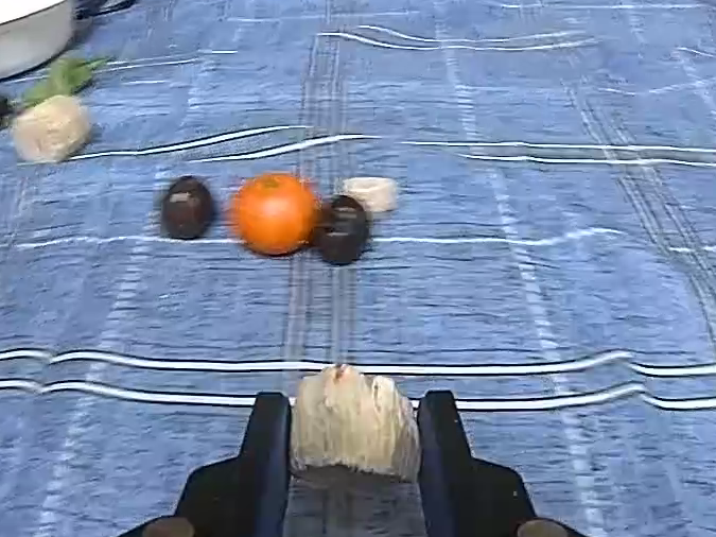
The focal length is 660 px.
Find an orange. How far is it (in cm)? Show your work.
Location: (277, 207)
Opposite edges: (233, 199), (313, 226)
Size in the image = √((313 - 233)² + (226 - 199)²) = 84 px
True size ≈ 3.4 cm
Distance = focal length · true size / size in the image = 660 · 3.4 / 84 = 26.7 cm
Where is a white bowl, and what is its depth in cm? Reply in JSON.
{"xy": [5, 30], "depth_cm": 41.0}
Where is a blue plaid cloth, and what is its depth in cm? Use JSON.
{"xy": [688, 289], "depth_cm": 23.1}
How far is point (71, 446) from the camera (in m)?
0.19
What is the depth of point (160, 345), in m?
0.23
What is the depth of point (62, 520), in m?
0.17
